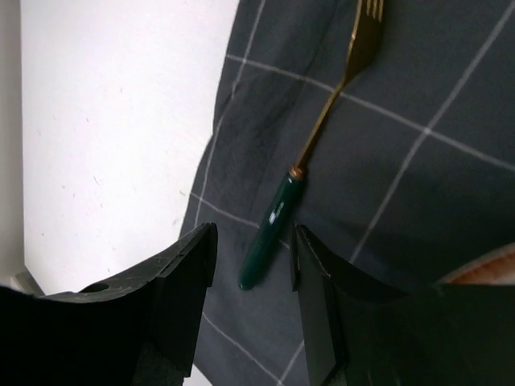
<question>How far is the fork beyond where the jaws currently end, along the gripper axis? In m, please. Answer in a sentence.</question>
<answer>Along where the gripper points, the separation between its tips and the fork is 0.046 m.</answer>
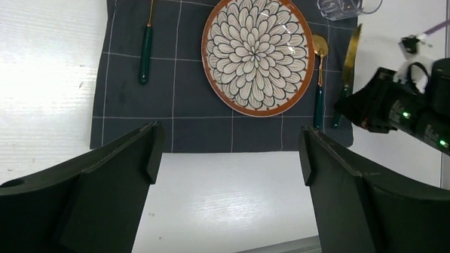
<question>How far is the plate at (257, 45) beyond where the jaws currently end, along the gripper axis? In m, please. Answer in a sentence.</question>
<answer>Along where the gripper points, the separation between its tips and the plate is 0.307 m.</answer>
